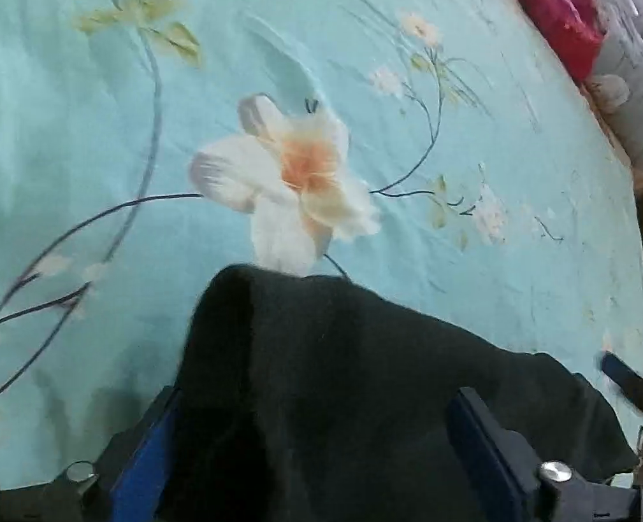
Taking depth into account, the light blue floral bedsheet @ (72, 113) and the surface at (34, 101) are 2.0cm apart.
The surface at (304, 2) and the light blue floral bedsheet @ (72, 113) differ in depth, and the closer of them is the light blue floral bedsheet @ (72, 113).
The surface at (395, 79) appears at a camera distance of 28.7cm.
In the real scene, the surface at (132, 315) and the surface at (395, 79) are separated by 25.7cm, point to point.
The surface at (547, 191) appears at a camera distance of 44.9cm.
The straight-line distance between the surface at (304, 2) and the surface at (134, 84) is 15.4cm.
Between the surface at (34, 101) and the surface at (300, 186), the one lying at greater depth is the surface at (300, 186).
